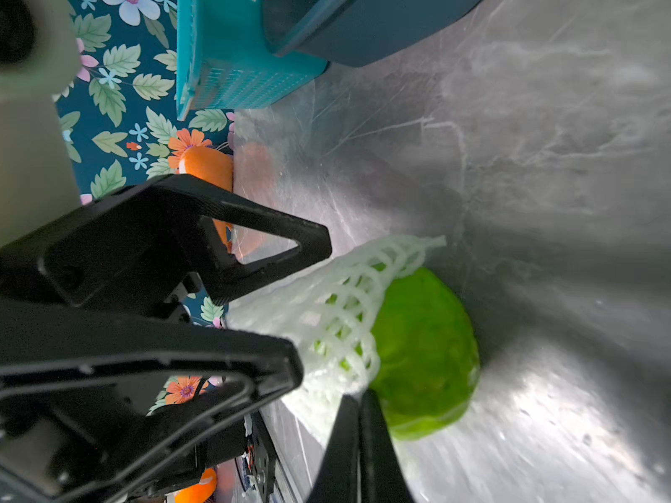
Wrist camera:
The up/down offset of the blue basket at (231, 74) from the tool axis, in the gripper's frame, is 4.0 inches up.
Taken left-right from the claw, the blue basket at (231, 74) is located 3.9 inches left.
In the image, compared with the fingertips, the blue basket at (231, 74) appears higher.
